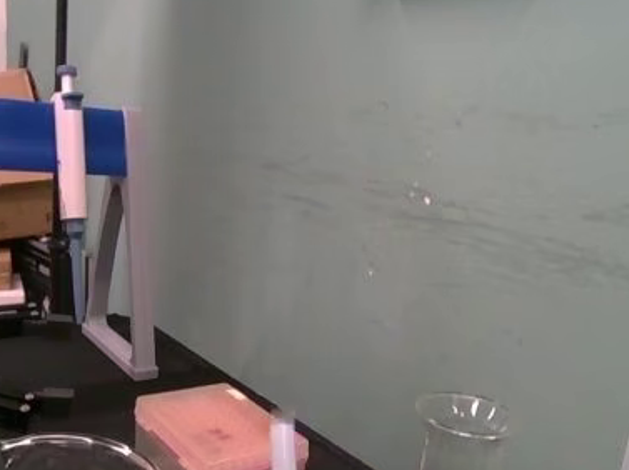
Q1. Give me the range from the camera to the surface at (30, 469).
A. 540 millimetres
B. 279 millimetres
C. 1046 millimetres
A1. B

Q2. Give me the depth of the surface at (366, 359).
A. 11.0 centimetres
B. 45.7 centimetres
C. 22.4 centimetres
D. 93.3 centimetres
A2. D

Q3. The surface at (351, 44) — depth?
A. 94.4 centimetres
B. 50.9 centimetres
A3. A

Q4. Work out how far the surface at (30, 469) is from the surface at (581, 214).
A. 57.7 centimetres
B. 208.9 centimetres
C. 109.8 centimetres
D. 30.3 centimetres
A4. A

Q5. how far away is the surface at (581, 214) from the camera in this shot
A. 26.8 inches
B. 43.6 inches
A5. A

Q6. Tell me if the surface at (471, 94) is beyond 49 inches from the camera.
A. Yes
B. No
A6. B

